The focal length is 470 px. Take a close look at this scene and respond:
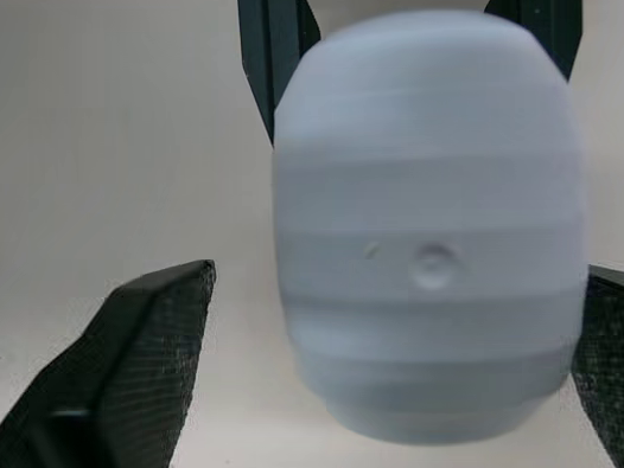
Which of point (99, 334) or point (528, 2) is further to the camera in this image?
point (528, 2)

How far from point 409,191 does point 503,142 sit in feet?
0.056

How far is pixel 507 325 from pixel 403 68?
0.141 ft

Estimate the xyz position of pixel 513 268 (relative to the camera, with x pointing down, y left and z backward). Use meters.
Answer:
(0.005, -0.030, -0.068)

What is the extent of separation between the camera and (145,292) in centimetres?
7.3

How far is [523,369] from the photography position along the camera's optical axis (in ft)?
0.242

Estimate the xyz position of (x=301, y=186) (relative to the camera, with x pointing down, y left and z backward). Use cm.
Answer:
(-0.8, 0.2, -7.5)

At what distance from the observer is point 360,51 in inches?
2.93

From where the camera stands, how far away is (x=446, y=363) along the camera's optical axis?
0.230 feet

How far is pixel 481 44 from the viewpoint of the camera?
2.84 inches

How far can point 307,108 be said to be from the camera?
0.077m

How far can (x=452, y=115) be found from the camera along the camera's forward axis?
6.9 centimetres

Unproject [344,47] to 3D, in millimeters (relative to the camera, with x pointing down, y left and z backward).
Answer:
(-31, -5, -76)

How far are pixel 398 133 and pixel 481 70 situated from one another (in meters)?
0.017

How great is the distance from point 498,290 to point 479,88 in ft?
0.102

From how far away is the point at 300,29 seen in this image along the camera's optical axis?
0.335 feet

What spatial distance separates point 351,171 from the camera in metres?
0.070

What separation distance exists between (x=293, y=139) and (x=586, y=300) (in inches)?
2.22
